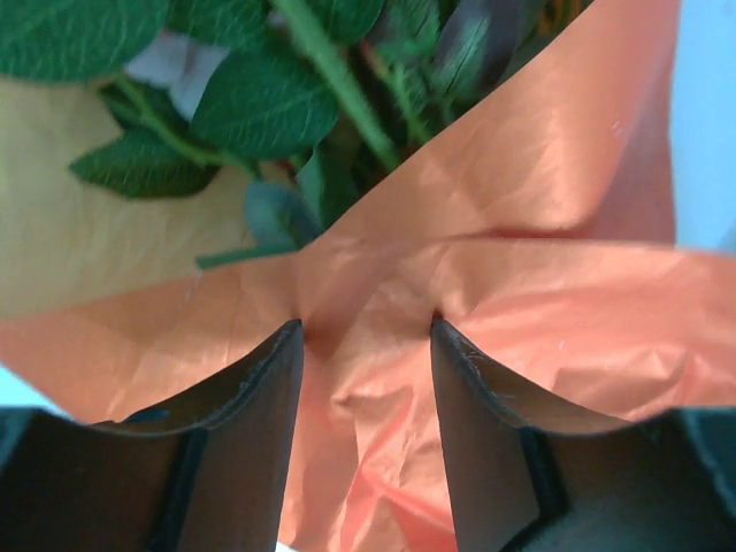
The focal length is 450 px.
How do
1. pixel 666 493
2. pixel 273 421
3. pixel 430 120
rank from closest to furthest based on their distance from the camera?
pixel 666 493 < pixel 273 421 < pixel 430 120

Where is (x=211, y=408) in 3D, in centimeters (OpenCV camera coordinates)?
(-2.8, 2.6, 7.7)

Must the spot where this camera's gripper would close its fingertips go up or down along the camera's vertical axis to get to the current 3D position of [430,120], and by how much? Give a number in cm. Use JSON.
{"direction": "up", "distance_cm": 5.9}

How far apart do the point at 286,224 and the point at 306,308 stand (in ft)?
0.09

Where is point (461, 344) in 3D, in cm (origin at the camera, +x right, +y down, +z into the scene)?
(2.4, 2.1, 11.6)

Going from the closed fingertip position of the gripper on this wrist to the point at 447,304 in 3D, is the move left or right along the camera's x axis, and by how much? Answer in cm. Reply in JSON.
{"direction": "right", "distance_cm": 2.7}

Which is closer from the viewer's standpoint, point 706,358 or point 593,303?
point 593,303

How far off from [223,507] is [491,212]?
10.3 cm

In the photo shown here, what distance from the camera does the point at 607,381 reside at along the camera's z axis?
0.17m

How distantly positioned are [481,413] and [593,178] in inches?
3.44

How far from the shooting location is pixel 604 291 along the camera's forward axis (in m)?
0.14

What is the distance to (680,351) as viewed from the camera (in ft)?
0.54

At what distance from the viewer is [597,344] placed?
6.24 inches

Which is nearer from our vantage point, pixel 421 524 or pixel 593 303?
pixel 593 303

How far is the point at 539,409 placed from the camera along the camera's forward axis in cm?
7.4

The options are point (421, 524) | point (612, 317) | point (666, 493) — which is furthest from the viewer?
point (421, 524)

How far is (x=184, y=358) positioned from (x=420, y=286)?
0.09 m

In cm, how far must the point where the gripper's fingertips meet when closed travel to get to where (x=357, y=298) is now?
1.3

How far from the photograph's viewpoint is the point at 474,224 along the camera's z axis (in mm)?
134

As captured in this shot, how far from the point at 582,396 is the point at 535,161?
96mm

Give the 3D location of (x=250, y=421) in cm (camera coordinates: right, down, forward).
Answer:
(-2.3, 3.0, 8.4)

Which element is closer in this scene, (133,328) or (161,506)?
(161,506)

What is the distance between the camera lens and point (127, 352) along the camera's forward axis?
0.17 m

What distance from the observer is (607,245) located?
13.8cm

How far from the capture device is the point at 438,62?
11.9cm

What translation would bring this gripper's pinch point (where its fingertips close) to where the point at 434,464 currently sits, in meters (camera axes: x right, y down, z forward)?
(0.027, 0.060, 0.018)

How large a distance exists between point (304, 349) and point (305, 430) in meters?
0.03
